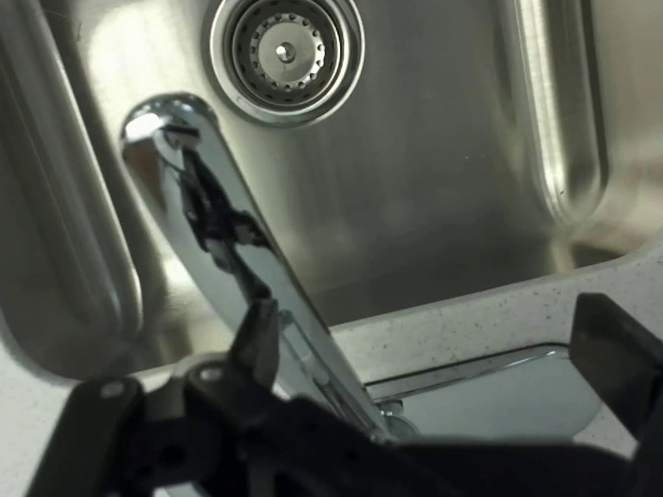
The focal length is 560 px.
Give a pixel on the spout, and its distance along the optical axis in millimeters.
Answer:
(218,217), 151 millimeters

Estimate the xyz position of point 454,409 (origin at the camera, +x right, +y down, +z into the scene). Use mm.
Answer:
(69, 91, 319)

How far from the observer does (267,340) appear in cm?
13.5

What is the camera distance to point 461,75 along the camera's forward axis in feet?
1.403

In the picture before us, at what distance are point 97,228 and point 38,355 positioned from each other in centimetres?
12.4

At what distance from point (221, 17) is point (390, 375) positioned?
0.285 m

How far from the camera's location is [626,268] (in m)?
0.309

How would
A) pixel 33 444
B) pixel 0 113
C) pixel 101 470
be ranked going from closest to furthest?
1. pixel 101 470
2. pixel 33 444
3. pixel 0 113

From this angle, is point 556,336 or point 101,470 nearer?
point 101,470

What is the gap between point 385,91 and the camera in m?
0.432

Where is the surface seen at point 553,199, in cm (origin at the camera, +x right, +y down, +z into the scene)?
(16.7, -3.7, 42.9)

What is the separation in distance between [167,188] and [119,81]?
1.045ft

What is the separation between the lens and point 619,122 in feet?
1.221

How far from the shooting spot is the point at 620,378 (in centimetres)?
13.8

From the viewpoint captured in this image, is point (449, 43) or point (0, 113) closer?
point (0, 113)

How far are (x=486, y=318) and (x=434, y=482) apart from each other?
0.247 meters

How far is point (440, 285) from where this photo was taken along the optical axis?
1.419 feet

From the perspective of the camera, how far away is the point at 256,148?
440 millimetres
